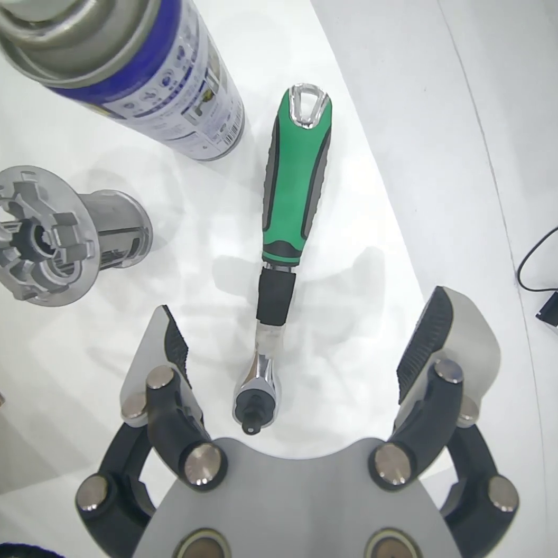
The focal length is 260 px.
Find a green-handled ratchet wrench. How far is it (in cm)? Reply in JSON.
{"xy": [300, 140], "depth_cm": 12.2}
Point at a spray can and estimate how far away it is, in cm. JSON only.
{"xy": [142, 63], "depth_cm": 5.7}
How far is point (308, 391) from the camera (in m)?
0.192
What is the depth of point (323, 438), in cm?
20.4
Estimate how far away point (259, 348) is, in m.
0.160
